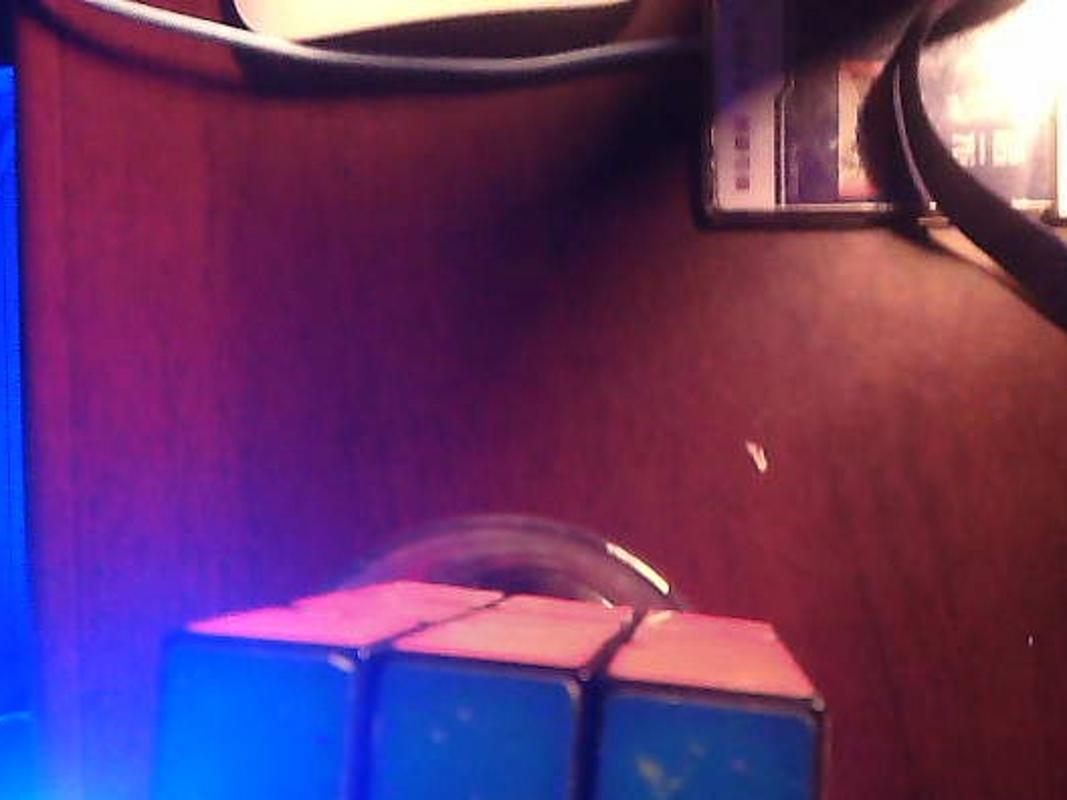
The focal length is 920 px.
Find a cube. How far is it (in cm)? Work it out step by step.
Pixel: (712, 716)
Opposite edges: (599, 760), (817, 779)
Size in the image = √((817 - 599)² + (779 - 760)²) = 219 px
True size ≈ 1.7 cm
Distance from the camera = focal length × true size / size in the image = 920 × 1.7 / 219 = 7.1 cm
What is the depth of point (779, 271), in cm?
24.2
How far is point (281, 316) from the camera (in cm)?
24.2
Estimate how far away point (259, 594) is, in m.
0.236
